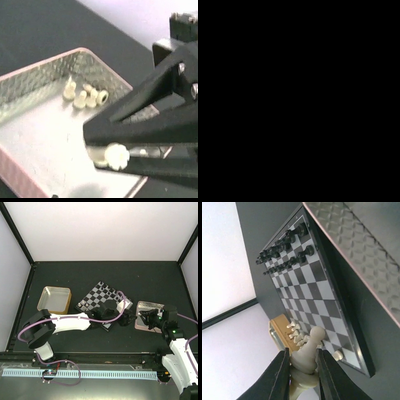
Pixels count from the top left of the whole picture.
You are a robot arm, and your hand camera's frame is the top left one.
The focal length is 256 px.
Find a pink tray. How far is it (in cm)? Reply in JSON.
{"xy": [12, 163], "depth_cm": 20.8}
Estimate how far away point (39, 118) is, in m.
0.294
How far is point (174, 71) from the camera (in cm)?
14.4
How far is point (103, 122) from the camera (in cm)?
13.8
